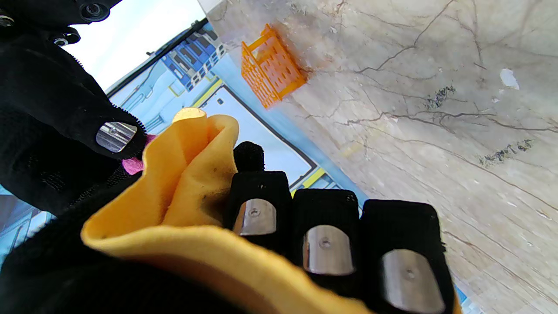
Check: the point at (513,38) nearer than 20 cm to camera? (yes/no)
yes
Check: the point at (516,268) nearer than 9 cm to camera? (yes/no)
no
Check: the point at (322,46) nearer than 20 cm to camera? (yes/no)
no
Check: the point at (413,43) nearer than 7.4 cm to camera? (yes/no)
no
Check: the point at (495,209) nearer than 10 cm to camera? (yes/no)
no
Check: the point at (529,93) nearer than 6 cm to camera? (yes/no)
no
